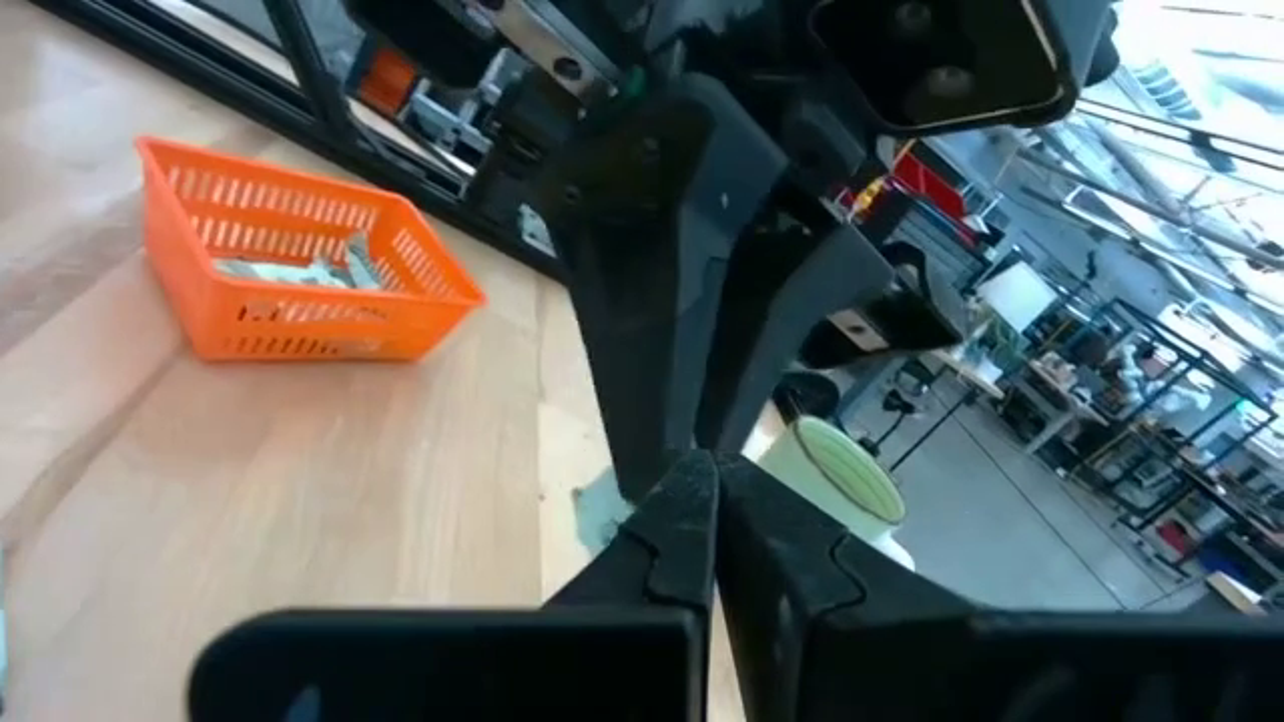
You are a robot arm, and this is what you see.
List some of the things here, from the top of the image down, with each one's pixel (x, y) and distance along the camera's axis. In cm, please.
1. orange plastic basket: [201, 205], 33.9 cm
2. white monitor: [1018, 293], 255.3 cm
3. light green cup: [811, 456], 37.0 cm

